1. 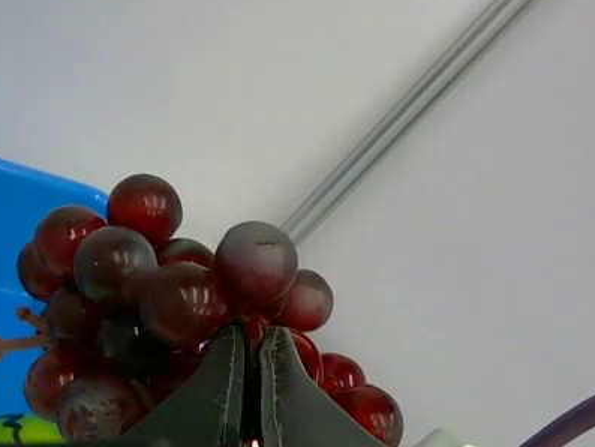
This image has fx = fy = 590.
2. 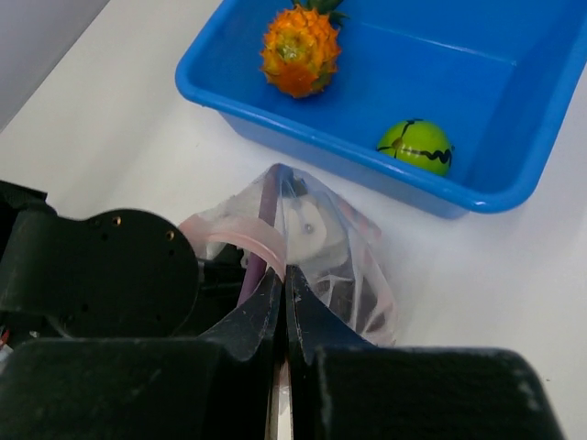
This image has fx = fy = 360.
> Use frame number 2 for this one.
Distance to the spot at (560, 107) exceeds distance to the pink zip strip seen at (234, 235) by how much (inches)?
6.5 inches.
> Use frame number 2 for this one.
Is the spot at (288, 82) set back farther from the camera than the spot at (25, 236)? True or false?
True.
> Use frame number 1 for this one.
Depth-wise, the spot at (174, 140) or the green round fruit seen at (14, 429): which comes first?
The green round fruit seen at (14, 429).
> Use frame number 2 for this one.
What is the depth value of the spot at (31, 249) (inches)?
4.9 inches.
